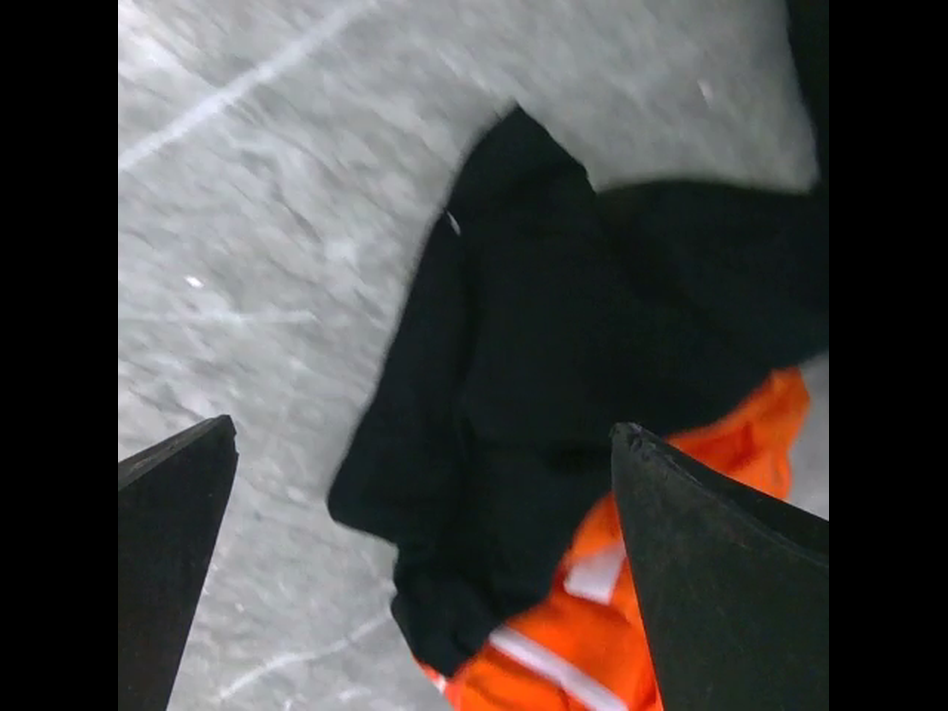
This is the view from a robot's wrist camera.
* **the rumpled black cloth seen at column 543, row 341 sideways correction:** 40 mm right.
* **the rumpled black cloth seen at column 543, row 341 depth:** 217 mm.
